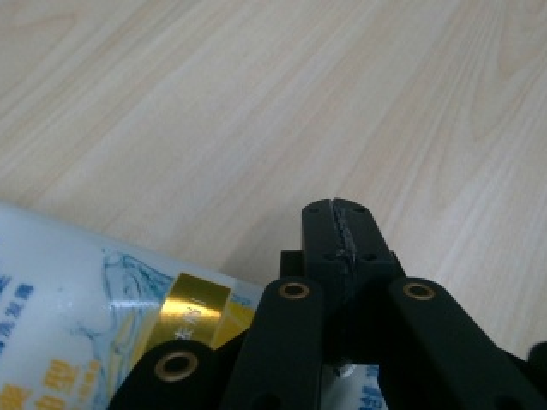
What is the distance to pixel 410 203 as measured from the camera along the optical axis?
142 millimetres

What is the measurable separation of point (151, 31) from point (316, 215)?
116 mm

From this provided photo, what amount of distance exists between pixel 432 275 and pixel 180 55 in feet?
0.43

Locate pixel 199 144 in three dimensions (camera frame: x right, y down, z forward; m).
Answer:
(-0.027, -0.023, 0.143)

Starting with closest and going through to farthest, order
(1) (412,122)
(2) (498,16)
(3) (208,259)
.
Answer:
(3) (208,259), (1) (412,122), (2) (498,16)

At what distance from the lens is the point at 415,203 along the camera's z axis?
142 millimetres

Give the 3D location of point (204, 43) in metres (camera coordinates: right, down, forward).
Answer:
(-0.029, -0.068, 0.160)

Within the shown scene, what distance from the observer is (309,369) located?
0.170 ft

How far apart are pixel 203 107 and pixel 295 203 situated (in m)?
0.05

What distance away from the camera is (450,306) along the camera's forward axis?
6.4 cm

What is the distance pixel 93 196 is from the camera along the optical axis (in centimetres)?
13.2

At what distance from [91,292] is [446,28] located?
18.8 centimetres

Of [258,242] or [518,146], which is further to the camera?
[518,146]

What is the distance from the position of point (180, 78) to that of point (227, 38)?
0.093ft

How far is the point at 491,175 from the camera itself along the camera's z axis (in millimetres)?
149

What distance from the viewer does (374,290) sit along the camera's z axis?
7.6 centimetres

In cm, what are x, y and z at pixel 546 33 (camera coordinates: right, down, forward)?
(14.1, -8.9, 18.2)

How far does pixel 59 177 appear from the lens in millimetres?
134

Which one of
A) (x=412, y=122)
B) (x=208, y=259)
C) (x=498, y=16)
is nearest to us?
(x=208, y=259)

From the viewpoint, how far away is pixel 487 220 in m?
0.14

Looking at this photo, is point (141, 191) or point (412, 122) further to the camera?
point (412, 122)

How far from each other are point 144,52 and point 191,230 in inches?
3.11
